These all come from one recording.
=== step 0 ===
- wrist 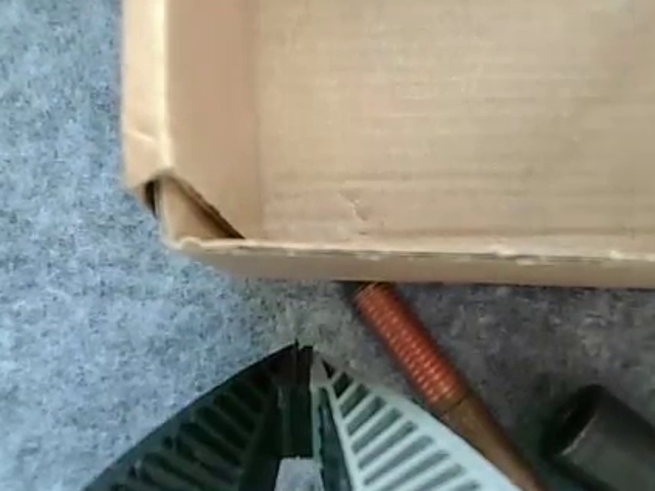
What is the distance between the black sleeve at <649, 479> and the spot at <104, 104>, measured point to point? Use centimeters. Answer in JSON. {"answer_cm": 12.3}
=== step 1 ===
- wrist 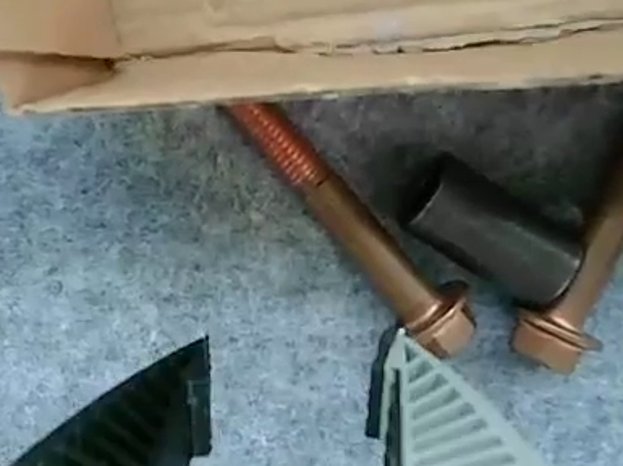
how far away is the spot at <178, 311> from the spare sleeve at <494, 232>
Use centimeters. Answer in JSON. {"answer_cm": 6.7}
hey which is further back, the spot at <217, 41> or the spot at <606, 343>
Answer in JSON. {"answer": "spot at <606, 343>"}
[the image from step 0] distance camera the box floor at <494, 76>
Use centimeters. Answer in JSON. {"answer_cm": 13.5}
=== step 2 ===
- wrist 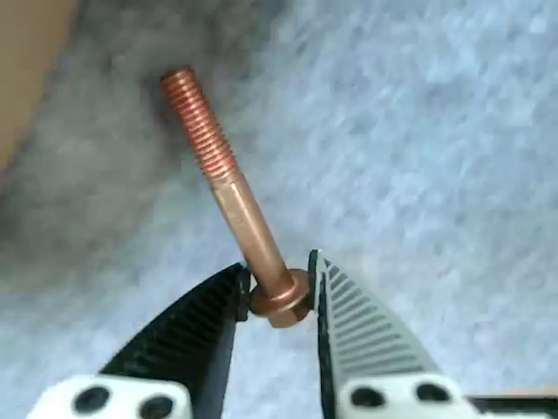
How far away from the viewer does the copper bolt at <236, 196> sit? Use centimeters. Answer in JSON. {"answer_cm": 10.2}
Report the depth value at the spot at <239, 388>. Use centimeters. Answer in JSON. {"answer_cm": 18.0}
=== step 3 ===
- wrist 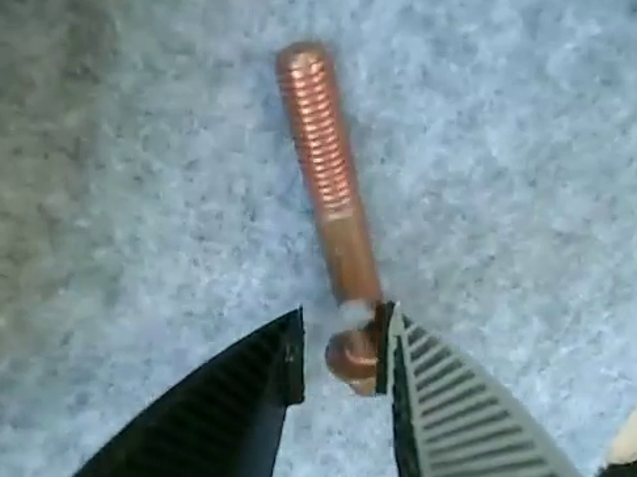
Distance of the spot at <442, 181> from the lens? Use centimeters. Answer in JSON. {"answer_cm": 11.9}
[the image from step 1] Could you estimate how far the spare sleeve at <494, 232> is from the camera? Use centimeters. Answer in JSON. {"answer_cm": 14.5}
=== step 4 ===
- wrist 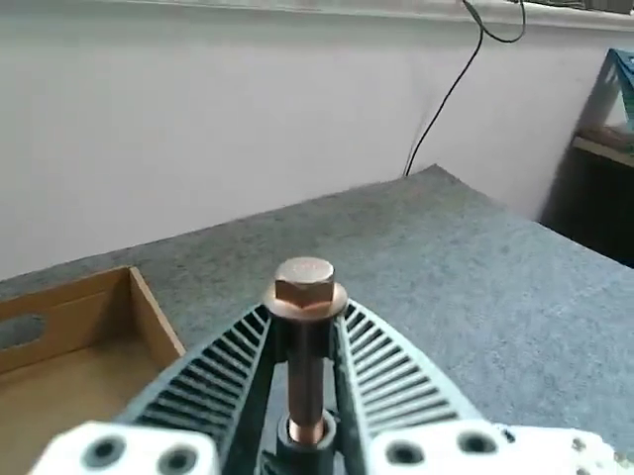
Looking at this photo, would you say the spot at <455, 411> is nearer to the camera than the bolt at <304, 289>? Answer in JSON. {"answer": true}
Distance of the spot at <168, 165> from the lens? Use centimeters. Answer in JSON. {"answer_cm": 44.5}
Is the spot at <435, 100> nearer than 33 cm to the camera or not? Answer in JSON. {"answer": false}
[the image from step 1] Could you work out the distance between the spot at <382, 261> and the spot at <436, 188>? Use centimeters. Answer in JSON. {"answer_cm": 1.8}
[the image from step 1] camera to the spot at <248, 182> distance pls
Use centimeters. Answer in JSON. {"answer_cm": 15.1}
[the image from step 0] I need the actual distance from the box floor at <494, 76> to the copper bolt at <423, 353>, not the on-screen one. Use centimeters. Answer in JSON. {"answer_cm": 5.5}
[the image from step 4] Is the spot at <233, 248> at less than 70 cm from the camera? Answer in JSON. {"answer": true}
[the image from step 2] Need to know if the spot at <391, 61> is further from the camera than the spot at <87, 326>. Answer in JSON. {"answer": false}
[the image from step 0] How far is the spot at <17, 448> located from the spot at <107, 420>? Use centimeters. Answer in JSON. {"answer_cm": 1.7}
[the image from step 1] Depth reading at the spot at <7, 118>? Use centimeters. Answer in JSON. {"answer_cm": 14.2}
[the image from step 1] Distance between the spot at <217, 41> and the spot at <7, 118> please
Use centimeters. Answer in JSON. {"answer_cm": 4.6}
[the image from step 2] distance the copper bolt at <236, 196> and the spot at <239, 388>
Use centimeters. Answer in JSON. {"answer_cm": 11.5}
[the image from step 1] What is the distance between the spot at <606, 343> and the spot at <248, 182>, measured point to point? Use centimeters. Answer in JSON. {"answer_cm": 8.6}
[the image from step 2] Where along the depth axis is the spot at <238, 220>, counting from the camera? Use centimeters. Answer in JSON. {"answer_cm": 10.5}
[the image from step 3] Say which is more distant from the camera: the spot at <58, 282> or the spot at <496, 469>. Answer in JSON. {"answer": "spot at <58, 282>"}
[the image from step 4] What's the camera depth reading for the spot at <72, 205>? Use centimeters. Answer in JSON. {"answer_cm": 40.4}
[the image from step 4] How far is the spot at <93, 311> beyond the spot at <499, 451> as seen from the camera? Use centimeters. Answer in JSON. {"answer_cm": 25.2}
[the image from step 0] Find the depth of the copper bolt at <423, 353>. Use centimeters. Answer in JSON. {"answer_cm": 12.9}
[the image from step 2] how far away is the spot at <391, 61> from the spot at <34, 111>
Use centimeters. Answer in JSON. {"answer_cm": 8.9}
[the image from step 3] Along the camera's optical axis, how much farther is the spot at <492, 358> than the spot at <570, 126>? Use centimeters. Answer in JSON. {"answer_cm": 3.6}
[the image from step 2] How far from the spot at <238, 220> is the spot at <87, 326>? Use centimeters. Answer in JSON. {"answer_cm": 8.6}
